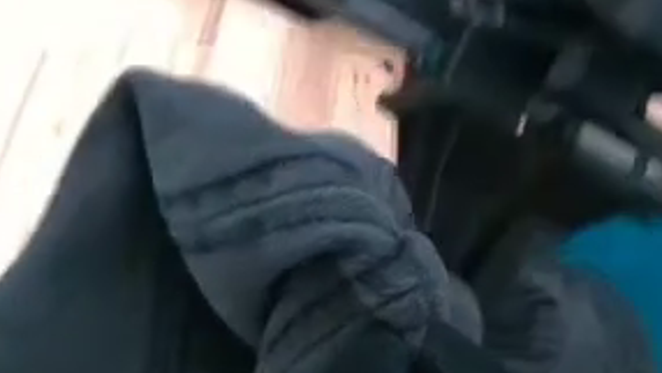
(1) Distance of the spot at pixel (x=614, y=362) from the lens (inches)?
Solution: around 15 inches
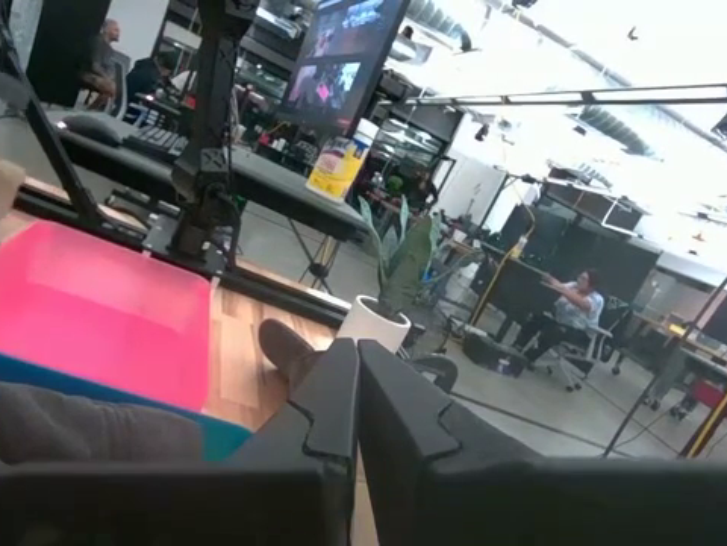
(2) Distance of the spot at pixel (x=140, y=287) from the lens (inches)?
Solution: around 20 inches
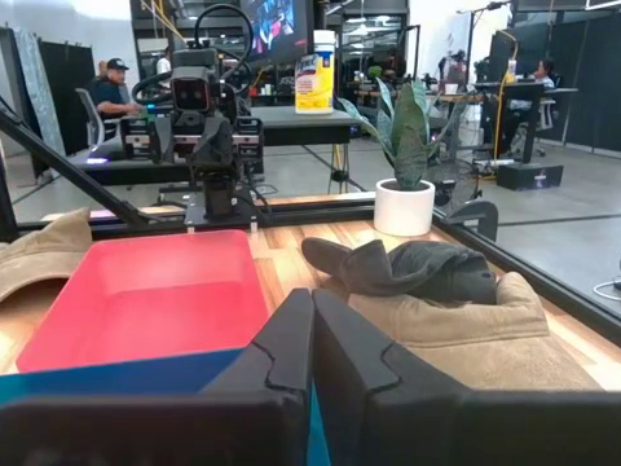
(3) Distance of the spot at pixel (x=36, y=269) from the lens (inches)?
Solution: around 19 inches
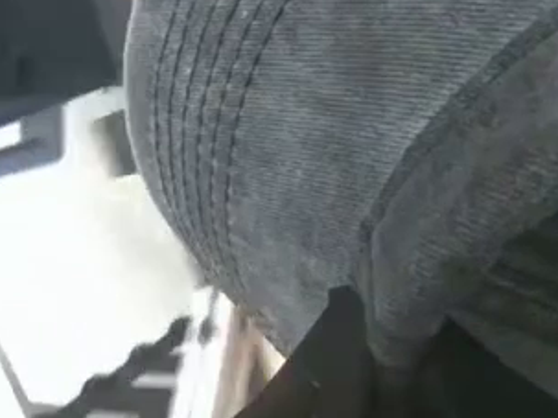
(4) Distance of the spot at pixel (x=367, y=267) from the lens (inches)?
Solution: around 4 inches
